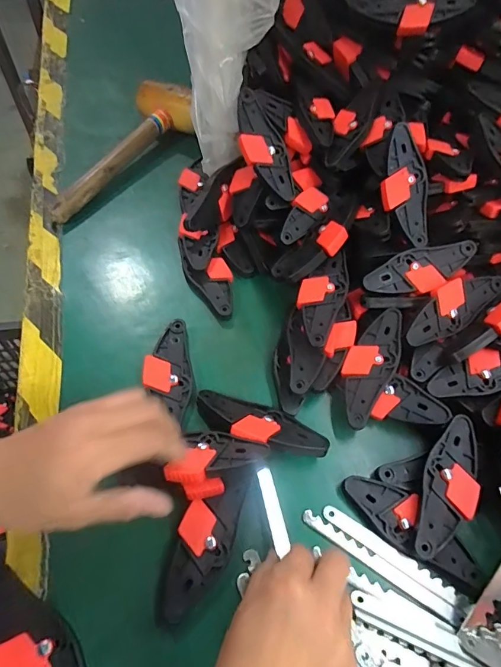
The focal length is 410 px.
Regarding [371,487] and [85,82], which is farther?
[85,82]

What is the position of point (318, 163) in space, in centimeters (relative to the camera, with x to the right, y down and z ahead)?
(7.7, -19.4, 46.3)

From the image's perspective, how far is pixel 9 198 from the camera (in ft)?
5.33

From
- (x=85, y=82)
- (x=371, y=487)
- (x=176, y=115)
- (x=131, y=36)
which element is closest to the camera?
(x=371, y=487)

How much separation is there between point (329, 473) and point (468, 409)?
14.7cm

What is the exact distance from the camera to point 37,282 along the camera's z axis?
1.489ft

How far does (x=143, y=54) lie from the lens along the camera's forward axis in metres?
1.08

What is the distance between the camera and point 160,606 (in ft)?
1.02

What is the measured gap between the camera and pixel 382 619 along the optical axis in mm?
313

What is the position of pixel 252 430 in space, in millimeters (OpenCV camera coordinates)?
(2, 86, 363)

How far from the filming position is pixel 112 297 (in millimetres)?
463

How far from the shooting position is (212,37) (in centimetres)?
40.6

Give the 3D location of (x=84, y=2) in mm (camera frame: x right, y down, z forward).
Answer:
(-384, -768, 944)

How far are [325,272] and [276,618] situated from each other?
307 millimetres

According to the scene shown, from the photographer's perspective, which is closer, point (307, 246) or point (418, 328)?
point (418, 328)

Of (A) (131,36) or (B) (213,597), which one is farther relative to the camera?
(A) (131,36)

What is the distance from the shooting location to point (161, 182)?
0.56m

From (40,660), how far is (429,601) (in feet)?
0.96

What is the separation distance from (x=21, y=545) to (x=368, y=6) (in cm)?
61.1

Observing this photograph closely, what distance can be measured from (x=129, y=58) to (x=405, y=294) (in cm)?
107.6

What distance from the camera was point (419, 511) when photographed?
0.35m

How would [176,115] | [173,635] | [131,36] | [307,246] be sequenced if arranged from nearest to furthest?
[173,635]
[307,246]
[176,115]
[131,36]
